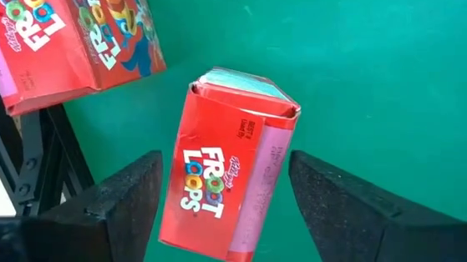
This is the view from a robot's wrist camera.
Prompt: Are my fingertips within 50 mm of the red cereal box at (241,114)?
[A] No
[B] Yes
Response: B

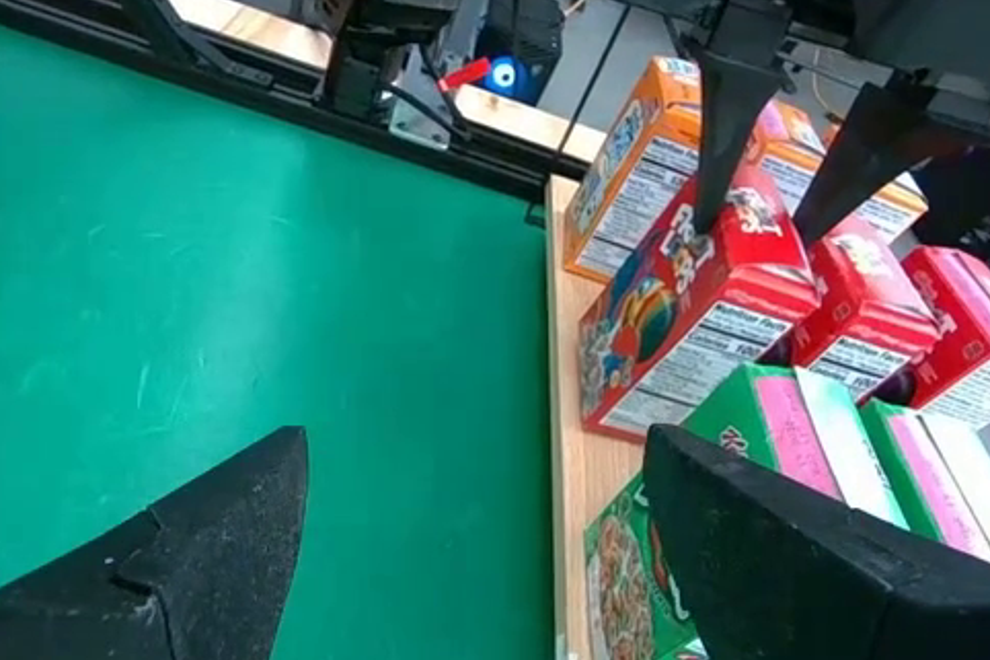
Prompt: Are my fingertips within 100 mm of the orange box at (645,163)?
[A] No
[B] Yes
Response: A

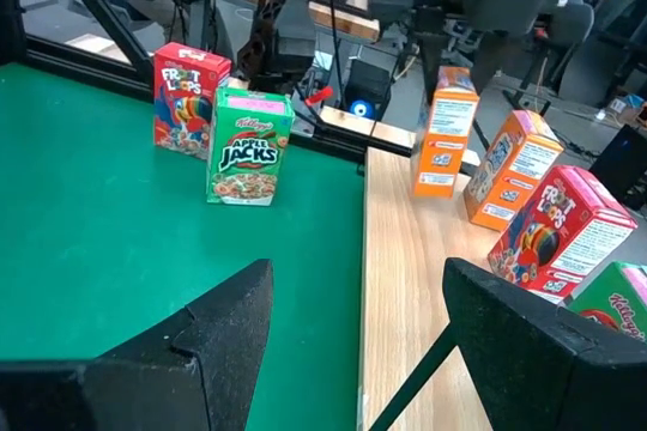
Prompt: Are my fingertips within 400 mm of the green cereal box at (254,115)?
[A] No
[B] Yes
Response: B

